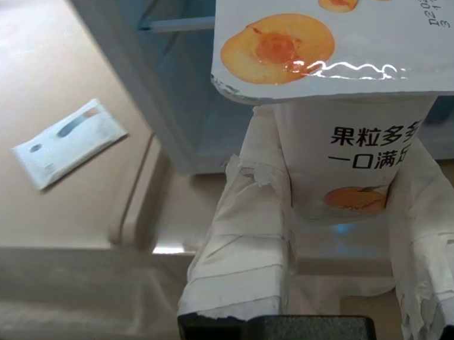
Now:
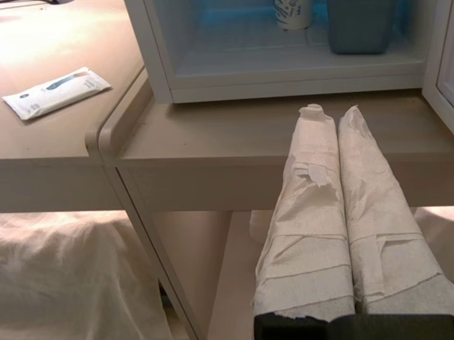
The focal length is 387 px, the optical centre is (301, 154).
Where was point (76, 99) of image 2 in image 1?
[92, 154]
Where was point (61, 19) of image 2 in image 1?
[60, 6]
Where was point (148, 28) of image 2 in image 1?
[161, 115]
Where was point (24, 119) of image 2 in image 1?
[40, 189]
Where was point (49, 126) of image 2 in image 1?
[67, 196]
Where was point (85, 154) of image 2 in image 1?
[110, 246]
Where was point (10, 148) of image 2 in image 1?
[31, 230]
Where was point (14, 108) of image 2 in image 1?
[27, 169]
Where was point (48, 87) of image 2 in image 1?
[60, 133]
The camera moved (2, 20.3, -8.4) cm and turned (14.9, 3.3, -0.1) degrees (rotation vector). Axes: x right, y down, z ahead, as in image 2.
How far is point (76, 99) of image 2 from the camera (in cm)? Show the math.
Same point in image 1: (92, 154)
Lens distortion: small
With the camera's turn undone = (92, 154) rotated by (-14.9, -3.3, 0.1) degrees = (54, 258)
Parallax in y = 258 - 99 = 159 px
Pixels from centre = 258 - 154 = 104 px
Depth = (focal length · move down - pixels from centre · move ahead) / parallax = (387 · 20.3 - 104 · (-8.4)) / 159 = (7856.1 - (-873.6)) / 159 = 8729.7 / 159 = 54.9 cm
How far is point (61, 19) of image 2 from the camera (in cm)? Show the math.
Same point in image 1: (60, 6)
Lens distortion: small
With the camera's turn undone = (60, 6) rotated by (-14.9, -3.3, 0.1) degrees = (45, 109)
Parallax in y = 109 - 19 = 90 px
Pixels from centre = 109 - 154 = -45 px
Depth = (focal length · move down - pixels from centre · move ahead) / parallax = (387 · 20.3 - (-45) · (-8.4)) / 90 = (7856.1 - 378) / 90 = 7478.1 / 90 = 83.1 cm
